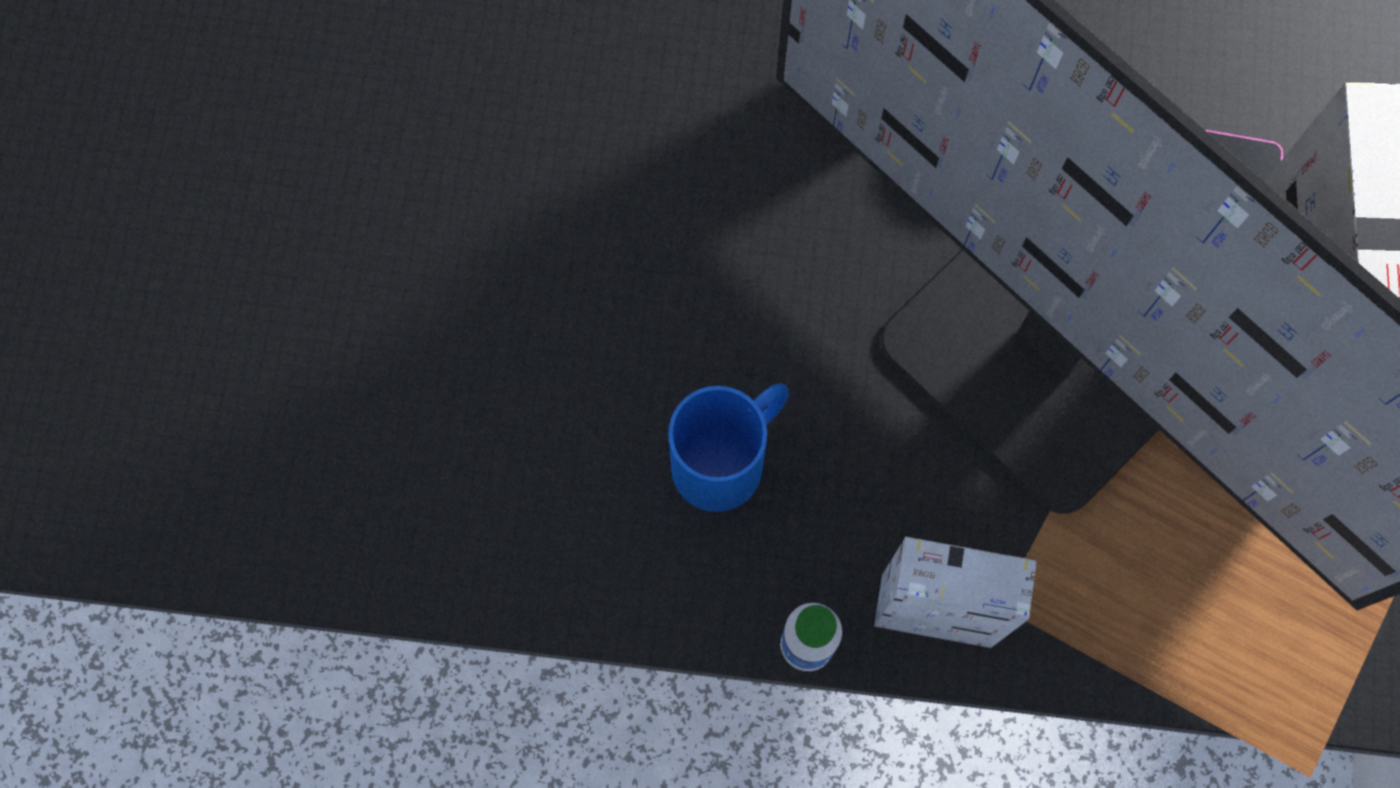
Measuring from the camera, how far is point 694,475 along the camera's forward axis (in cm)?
125.8

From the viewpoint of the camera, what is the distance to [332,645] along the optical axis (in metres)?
2.170

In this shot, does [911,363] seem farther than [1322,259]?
Yes

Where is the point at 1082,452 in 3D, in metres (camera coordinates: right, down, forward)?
(0.310, 0.047, 1.368)

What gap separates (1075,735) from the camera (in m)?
2.137

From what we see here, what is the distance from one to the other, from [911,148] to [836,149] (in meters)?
0.199

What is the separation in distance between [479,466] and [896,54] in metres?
0.481

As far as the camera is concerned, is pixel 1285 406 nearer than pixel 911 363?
Yes

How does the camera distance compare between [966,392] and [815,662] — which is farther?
[966,392]

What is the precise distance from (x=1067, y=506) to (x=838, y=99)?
0.374 metres

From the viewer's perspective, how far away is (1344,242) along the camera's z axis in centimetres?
115.8

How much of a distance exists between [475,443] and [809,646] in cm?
33.4

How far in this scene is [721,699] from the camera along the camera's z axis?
215.0 cm

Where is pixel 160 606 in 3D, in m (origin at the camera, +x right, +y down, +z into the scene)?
(-0.431, 0.170, 1.346)

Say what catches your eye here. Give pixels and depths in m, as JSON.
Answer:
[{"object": "box", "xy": [955, 592], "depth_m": 1.183}, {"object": "mug", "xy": [721, 444], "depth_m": 1.377}]

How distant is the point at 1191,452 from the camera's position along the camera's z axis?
126.9 cm

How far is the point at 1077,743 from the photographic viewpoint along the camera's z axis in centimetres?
213.4

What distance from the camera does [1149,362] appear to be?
1.210 metres
